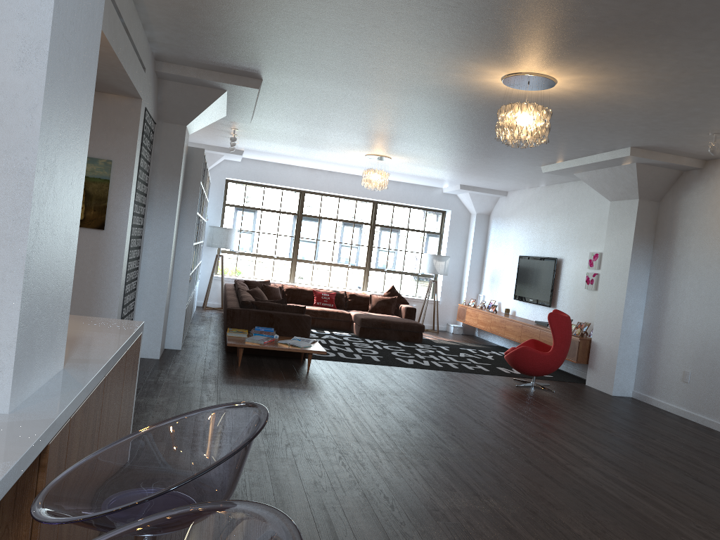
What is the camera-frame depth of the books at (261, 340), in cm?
713.6
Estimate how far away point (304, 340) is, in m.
7.567
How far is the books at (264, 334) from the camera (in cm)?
754.3
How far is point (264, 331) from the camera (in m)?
7.527
